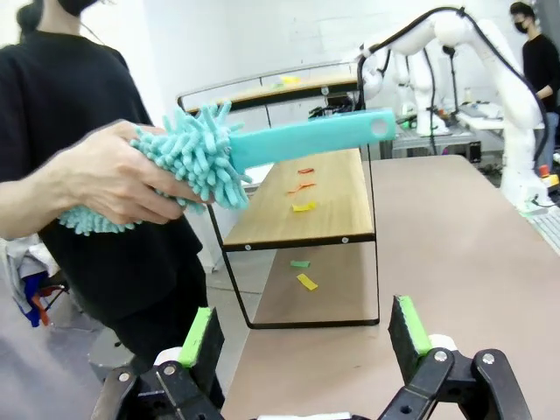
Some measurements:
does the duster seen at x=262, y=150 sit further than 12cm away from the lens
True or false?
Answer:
true
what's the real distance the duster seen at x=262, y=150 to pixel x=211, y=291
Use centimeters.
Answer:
around 188.7cm
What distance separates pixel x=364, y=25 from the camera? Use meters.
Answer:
around 2.708m
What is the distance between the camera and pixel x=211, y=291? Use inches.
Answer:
around 78.3in
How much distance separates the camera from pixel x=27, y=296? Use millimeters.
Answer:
around 1464mm
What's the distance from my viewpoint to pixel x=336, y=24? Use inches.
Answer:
around 107.7in
